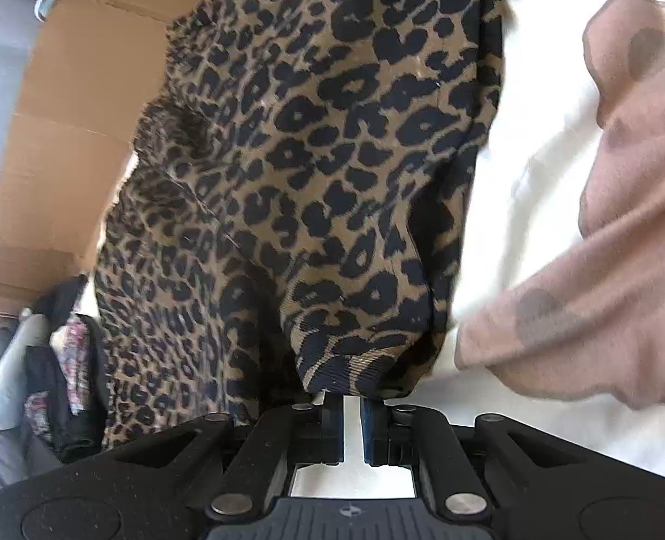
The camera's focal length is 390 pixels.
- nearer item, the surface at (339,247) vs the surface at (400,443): the surface at (400,443)
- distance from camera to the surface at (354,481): 17.3 centimetres
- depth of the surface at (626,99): 10.6 centimetres
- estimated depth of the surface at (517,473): 5.9 centimetres
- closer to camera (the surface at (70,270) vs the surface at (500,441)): the surface at (500,441)
